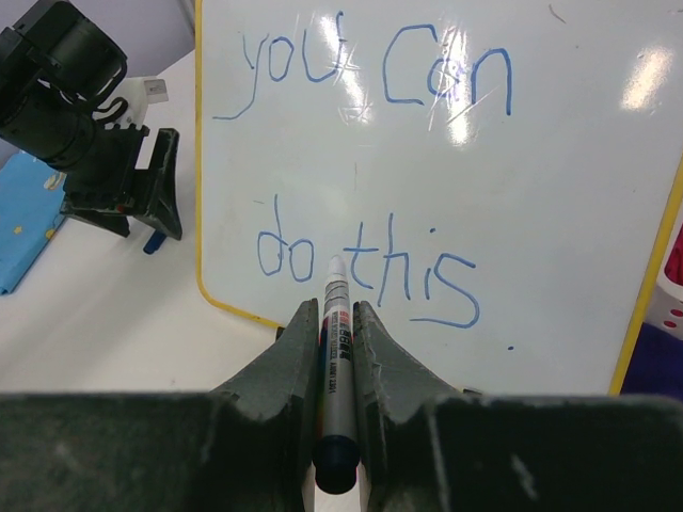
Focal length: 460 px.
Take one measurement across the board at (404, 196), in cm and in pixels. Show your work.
True span ≈ 34.7 cm
Endpoints: (197, 196), (680, 196)
Span in the image = 680 - 197 = 483 px
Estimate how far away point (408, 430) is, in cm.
4.4
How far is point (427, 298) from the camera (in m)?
0.322
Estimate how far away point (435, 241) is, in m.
0.311
